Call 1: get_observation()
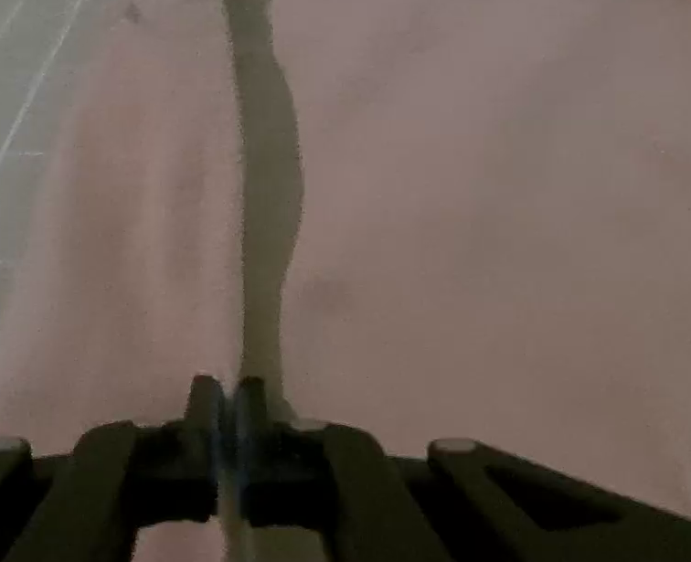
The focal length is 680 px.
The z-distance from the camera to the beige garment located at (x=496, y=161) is 193 mm.
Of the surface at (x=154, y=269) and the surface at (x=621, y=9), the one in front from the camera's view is the surface at (x=154, y=269).
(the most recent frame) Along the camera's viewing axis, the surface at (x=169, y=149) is 198 mm out.
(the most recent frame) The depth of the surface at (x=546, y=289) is 170 mm.
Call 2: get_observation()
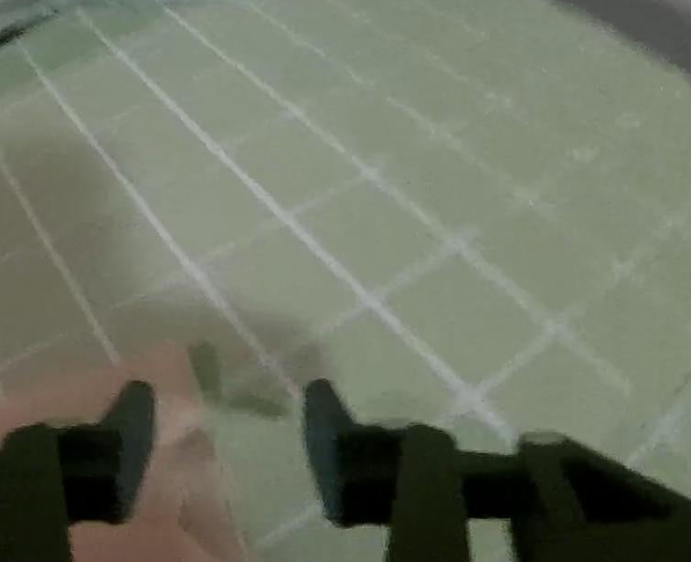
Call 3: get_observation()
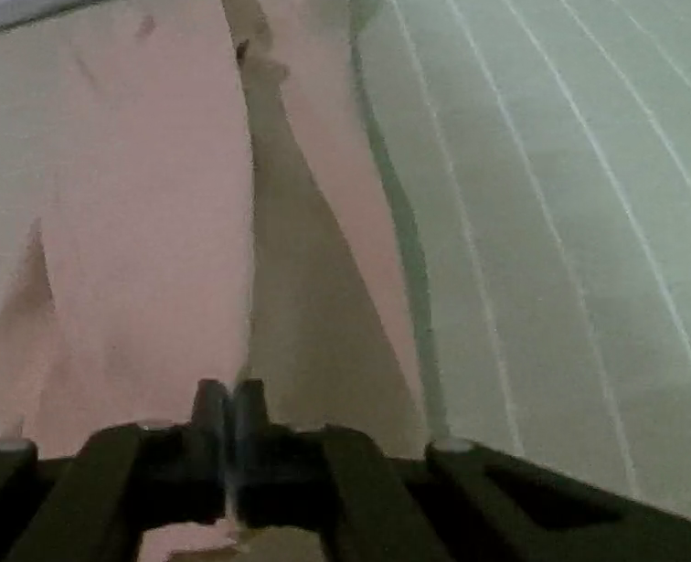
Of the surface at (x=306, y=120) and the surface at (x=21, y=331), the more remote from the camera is the surface at (x=306, y=120).
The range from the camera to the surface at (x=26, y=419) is 255 mm.
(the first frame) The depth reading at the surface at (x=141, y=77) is 221 mm.
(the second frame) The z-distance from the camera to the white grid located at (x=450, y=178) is 225 mm.
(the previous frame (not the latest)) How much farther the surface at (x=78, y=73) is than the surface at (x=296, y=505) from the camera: 111 mm.
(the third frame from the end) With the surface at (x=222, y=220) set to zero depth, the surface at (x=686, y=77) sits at 30 mm.
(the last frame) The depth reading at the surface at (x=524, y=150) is 324 mm.
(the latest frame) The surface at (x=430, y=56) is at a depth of 390 mm.
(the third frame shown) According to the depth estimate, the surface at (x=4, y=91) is 480 mm from the camera.
